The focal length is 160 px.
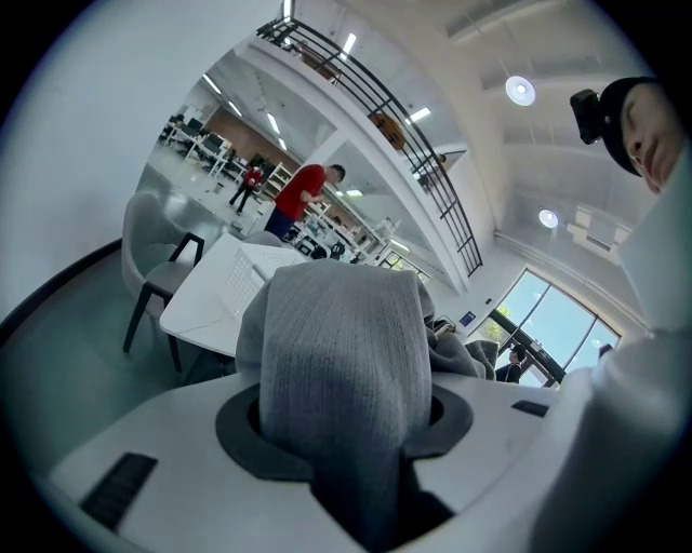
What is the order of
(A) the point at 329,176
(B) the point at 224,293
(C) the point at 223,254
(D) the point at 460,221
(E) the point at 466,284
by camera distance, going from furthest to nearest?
(E) the point at 466,284, (D) the point at 460,221, (A) the point at 329,176, (C) the point at 223,254, (B) the point at 224,293

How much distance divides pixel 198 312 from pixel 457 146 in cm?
594.3

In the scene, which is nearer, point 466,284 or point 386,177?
point 386,177

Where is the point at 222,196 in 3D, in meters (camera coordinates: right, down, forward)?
(-3.450, -2.326, 3.683)

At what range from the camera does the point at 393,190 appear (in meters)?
2.841

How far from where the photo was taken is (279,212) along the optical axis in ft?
5.772

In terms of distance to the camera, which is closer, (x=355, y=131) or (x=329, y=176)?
(x=329, y=176)

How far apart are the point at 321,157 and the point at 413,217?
2.147 meters

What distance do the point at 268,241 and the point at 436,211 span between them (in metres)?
3.451

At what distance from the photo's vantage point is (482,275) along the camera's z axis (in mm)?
4489

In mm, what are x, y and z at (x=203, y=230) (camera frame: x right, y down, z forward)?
(-2224, -758, 2058)

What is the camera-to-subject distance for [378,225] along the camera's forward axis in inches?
133.04

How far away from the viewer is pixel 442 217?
3.495 m

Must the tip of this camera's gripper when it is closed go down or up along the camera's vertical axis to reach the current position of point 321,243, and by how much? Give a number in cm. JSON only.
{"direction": "up", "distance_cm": 73.1}

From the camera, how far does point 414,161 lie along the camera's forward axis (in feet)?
10.046

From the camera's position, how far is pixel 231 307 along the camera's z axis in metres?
0.476

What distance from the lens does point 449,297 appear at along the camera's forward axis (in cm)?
497.2

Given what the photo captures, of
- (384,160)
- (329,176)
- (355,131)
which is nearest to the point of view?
(329,176)

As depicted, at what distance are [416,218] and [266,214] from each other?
2.926 metres

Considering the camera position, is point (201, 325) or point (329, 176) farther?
point (329, 176)

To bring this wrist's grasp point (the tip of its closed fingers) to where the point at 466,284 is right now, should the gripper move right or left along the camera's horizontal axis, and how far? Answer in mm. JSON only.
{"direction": "right", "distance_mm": 3858}

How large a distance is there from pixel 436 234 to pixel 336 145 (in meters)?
2.855

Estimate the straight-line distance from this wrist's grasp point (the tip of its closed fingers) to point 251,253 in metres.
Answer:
0.473

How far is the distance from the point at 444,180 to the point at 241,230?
4597 millimetres

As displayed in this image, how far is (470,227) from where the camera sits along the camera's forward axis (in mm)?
4028

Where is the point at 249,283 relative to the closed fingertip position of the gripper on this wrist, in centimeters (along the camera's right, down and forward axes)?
(-28.6, -3.9, 32.6)

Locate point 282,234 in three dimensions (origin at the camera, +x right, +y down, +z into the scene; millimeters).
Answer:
(-771, -541, 1921)
